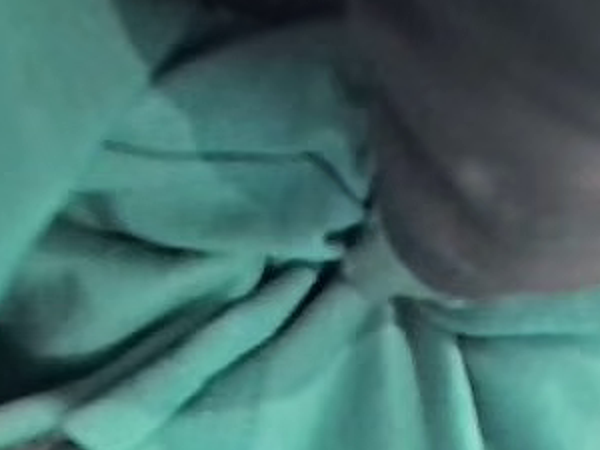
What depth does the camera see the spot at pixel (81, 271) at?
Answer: The distance from the camera to the spot at pixel (81, 271) is 0.097 meters.
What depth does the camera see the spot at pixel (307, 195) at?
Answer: The distance from the camera to the spot at pixel (307, 195) is 0.093 meters.
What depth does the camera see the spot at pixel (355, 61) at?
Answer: The distance from the camera to the spot at pixel (355, 61) is 0.079 meters.
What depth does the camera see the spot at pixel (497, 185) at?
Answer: The distance from the camera to the spot at pixel (497, 185) is 0.065 meters.
